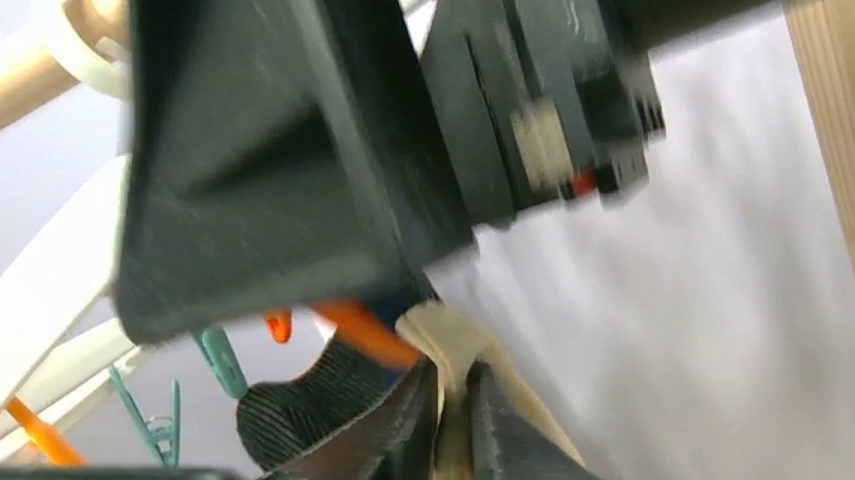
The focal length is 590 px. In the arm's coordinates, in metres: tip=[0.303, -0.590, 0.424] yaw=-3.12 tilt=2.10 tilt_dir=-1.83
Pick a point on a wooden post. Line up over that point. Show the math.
Wooden post: at (837, 23)
Spot straight below the gripper: (454, 375)
Error right in the image ≈ 0.163 m
Error up in the image ≈ 0.094 m
Image right, in the arm's axes = (cos(yaw), sin(yaw)) = (cos(-3.12), sin(-3.12)) = (-1.000, -0.022)
Image up, in the arm's axes = (-sin(yaw), cos(yaw)) = (0.022, -1.000)
Move = error right · image right + error up · image up = 0.163 · (-1.000, -0.022) + 0.094 · (0.022, -1.000) = (-0.161, -0.098) m
New position = tip + move = (0.303, -0.590) + (-0.161, -0.098) = (0.142, -0.688) m
Length of the move = √((-0.161)² + (-0.098)²) = 0.188 m
Lined up before the move (within 0.02 m)? 0.188 ≥ 0.02, so no
